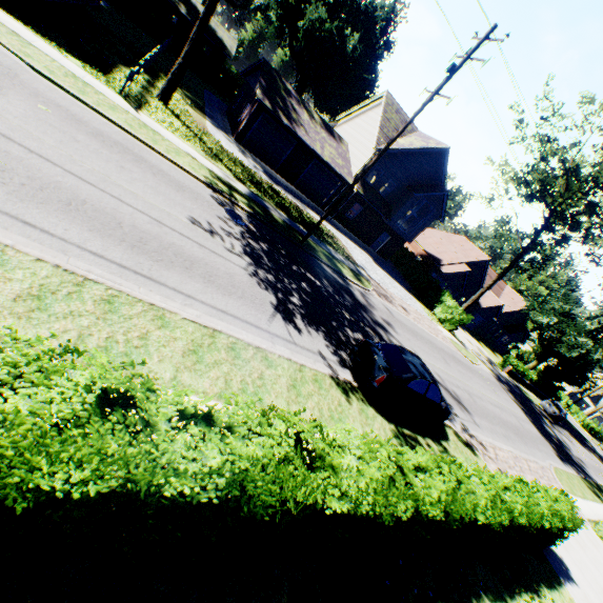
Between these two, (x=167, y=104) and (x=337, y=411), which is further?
(x=167, y=104)

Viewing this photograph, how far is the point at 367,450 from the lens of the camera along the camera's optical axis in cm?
550

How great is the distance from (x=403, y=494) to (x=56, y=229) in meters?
7.80

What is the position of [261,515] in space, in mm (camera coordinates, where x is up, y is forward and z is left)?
(-2533, 4025, 475)

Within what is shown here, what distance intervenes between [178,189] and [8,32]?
7505mm

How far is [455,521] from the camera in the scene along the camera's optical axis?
21.1 ft

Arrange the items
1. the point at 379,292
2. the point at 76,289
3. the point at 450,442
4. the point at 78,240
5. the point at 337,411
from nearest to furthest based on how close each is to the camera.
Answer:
1. the point at 76,289
2. the point at 78,240
3. the point at 337,411
4. the point at 450,442
5. the point at 379,292

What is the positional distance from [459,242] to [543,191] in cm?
1667

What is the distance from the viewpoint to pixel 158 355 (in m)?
6.02

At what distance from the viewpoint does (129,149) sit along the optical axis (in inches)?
454

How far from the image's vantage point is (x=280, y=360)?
8603mm

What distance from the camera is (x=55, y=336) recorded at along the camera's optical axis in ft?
9.77

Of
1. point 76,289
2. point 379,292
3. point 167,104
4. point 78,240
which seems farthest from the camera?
point 379,292

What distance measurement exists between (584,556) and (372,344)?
538 inches

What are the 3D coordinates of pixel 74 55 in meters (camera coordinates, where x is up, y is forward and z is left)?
(10.63, 14.39, 9.81)

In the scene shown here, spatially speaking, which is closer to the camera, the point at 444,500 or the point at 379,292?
the point at 444,500

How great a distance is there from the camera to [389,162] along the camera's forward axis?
2993 cm

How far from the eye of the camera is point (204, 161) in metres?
16.2

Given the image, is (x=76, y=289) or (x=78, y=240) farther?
(x=78, y=240)

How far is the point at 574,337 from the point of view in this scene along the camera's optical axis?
40168 mm

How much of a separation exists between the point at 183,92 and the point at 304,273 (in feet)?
66.2

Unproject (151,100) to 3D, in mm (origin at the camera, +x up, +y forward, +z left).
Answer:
(10632, 17663, 7955)

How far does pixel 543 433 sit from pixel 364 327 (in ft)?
78.9
